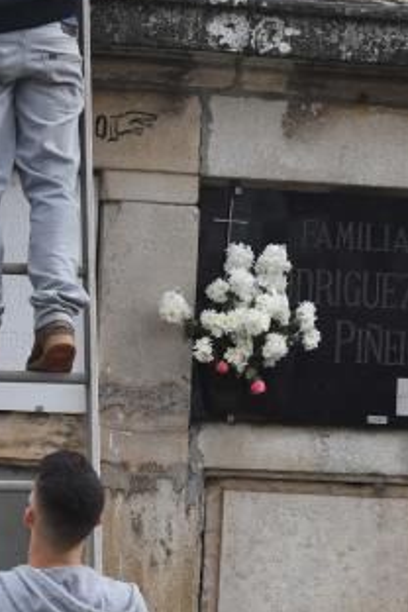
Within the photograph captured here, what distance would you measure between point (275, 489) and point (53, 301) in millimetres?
2688

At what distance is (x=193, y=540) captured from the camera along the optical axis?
15.7m

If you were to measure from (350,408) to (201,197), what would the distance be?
2.87 ft

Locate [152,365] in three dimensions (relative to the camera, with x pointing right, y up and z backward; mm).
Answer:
(-170, -195, -15574)

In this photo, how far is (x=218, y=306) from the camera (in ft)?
51.4

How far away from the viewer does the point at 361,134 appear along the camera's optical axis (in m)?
15.9

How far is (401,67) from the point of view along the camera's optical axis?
1556 centimetres

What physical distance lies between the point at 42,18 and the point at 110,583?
3.30m

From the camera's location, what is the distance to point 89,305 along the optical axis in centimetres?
1356

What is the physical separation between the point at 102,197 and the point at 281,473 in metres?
1.11

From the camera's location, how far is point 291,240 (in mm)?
15885

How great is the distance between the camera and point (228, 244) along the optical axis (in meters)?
15.7

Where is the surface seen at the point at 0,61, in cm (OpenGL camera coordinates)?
(-58, 70, -1370)

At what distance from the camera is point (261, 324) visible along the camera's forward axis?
15403 millimetres

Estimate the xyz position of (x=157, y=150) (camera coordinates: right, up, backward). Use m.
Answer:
(-0.15, 0.51, -15.61)

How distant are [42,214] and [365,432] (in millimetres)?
2579

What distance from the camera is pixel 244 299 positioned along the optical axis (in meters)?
15.5

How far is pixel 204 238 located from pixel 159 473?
2.65 ft
